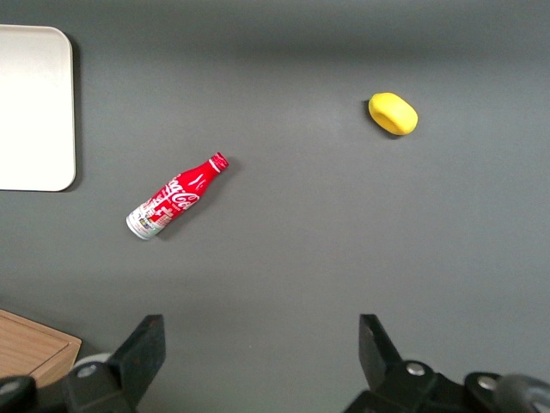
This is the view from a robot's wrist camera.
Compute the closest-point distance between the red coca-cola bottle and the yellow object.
24.3 centimetres.
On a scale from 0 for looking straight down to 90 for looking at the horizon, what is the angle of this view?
4 degrees.
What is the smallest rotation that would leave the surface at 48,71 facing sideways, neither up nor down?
87 degrees.
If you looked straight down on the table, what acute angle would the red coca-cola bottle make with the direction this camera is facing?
57 degrees.
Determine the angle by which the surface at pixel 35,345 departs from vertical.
2 degrees.
